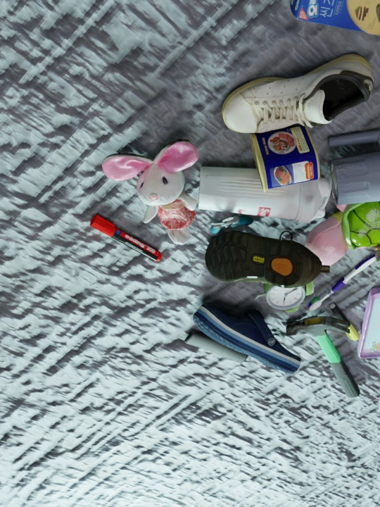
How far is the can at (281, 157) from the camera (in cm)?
104.0
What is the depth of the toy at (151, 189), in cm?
107.5
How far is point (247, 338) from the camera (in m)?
1.29
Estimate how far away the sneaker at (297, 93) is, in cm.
98.8
